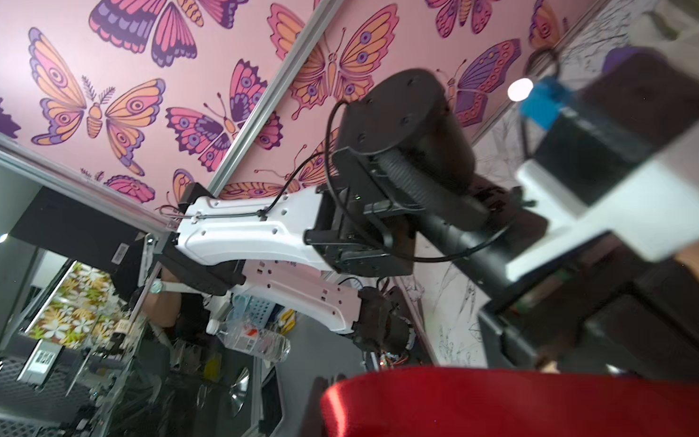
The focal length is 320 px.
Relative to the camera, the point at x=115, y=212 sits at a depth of 66.9 cm.
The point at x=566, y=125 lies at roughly 10.1 cm from the camera.
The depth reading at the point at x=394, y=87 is 18.9 cm.
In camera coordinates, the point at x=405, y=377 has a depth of 8.3 cm.
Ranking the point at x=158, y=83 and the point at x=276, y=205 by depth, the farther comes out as the point at x=158, y=83.
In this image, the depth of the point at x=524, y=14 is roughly 65.7 cm.
